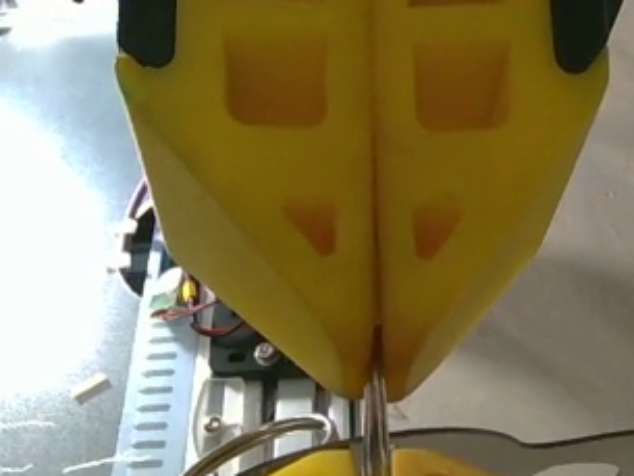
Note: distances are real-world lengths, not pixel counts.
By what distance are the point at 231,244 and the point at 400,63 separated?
0.024 m

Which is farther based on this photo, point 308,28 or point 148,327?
point 148,327

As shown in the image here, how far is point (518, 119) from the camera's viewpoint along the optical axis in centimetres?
7.9

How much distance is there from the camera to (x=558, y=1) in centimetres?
8.2

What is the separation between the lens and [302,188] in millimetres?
78

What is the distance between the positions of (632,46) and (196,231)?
0.592 m

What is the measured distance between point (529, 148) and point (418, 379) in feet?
0.083

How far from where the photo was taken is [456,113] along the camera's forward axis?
0.086 metres

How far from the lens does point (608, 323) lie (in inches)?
18.39

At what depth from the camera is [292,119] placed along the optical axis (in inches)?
3.40

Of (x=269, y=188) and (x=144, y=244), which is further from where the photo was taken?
(x=144, y=244)

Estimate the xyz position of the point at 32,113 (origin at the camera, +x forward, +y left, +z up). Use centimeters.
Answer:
(63.8, 21.9, 9.7)

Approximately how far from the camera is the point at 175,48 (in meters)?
0.080

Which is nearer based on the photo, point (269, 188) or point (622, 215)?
point (269, 188)

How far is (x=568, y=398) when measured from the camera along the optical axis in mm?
445

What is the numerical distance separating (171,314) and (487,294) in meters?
0.436

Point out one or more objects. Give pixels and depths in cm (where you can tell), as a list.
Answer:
- ring (231,466)
- key (375,452): 8.3 cm

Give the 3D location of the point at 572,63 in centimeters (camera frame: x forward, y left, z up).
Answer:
(8.0, -2.6, 1.8)
